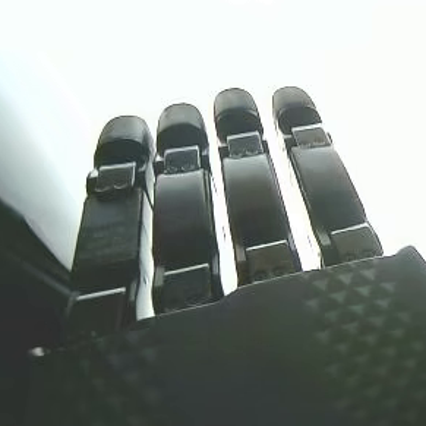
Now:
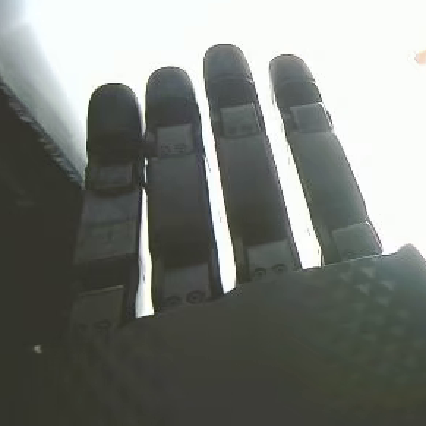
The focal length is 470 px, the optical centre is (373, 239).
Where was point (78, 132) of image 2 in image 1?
out of view
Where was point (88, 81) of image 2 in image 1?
out of view
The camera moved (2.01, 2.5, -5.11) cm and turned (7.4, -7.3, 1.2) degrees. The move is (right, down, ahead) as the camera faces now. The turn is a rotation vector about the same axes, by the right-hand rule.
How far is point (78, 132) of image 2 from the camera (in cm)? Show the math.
Same point in image 1: out of view, so can't triangulate
Depth by eye ~ 28.9 cm
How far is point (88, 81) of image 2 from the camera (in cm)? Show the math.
Same point in image 1: out of view, so can't triangulate
Depth by eye ~ 27.9 cm
